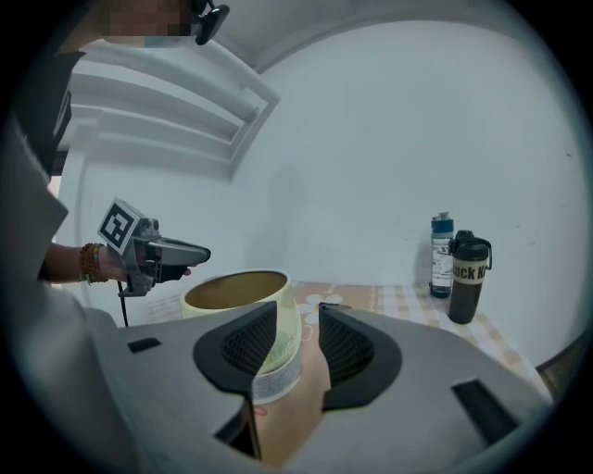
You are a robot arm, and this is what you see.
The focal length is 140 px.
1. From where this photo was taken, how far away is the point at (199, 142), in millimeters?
758 millimeters
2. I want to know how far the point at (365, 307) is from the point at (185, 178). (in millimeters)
1119 millimeters
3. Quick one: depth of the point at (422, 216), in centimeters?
41 centimeters
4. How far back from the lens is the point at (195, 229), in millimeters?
746 millimeters
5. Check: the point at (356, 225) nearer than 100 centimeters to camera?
Yes
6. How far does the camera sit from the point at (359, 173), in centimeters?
52 centimeters
